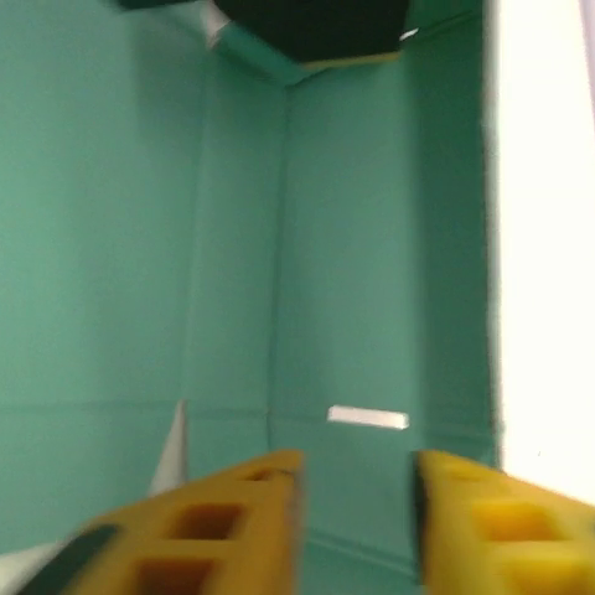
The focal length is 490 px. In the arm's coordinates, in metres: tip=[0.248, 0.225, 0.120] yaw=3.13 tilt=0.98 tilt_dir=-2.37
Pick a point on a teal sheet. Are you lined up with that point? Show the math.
Teal sheet: pixel (105, 248)
Where the gripper would land if it went straight down: (143, 438)
Offset right in the image: about -0.018 m
Offset up in the image: about 0.063 m
Image right, in the arm's axes = (cos(yaw), sin(yaw)) = (cos(3.13), sin(3.13)) = (-1.000, 0.012)
Image up, in the arm's axes = (-sin(yaw), cos(yaw)) = (-0.012, -1.000)
Move = offset right * image right + offset up * image up = -0.018 * (-1.000, 0.012) + 0.063 * (-0.012, -1.000) = (0.017, -0.063) m
Target = tip + move = (0.248, 0.225) + (0.017, -0.063) = (0.265, 0.162) m
Distance to move = sqrt(0.017^2 + (-0.063)^2) = 0.065 m
Lined up (within 0.02 m)? 0.065 >= 0.02, so no
